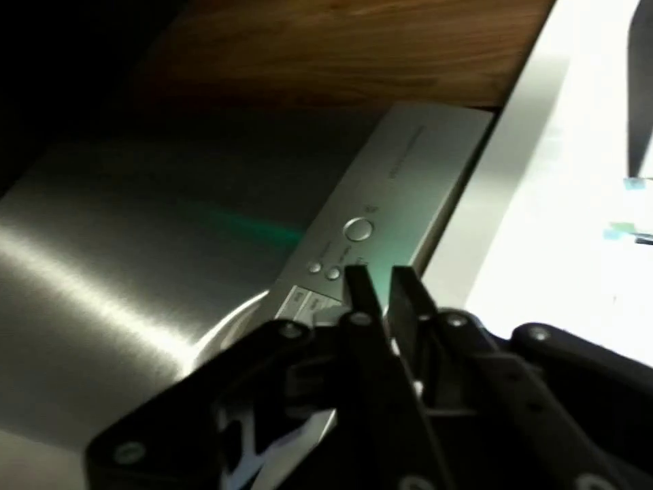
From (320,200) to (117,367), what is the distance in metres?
0.225

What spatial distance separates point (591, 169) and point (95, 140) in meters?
0.659

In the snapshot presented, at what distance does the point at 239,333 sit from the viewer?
1.217 feet

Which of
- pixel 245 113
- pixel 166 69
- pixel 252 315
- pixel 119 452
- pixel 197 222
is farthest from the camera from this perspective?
pixel 166 69

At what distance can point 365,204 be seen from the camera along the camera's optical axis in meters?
0.397

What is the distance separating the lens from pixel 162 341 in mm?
409

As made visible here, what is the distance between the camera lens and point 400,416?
3.40 inches

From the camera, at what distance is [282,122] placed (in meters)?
0.537

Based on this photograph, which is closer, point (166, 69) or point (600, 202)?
point (600, 202)

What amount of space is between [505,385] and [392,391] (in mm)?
22

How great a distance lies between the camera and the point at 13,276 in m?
0.589

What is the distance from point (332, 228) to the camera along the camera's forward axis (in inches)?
15.45

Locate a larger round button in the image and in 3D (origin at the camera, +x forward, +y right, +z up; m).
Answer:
[359, 229], at (0.384, 0.025, 0.012)

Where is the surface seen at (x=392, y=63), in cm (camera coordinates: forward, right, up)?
(51.6, 6.6, 18.5)

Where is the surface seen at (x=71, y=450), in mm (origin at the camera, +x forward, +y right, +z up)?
(379, -201, -162)

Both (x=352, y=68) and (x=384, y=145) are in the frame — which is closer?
(x=384, y=145)

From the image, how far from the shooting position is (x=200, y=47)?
0.779 m

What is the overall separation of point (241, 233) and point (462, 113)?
215mm
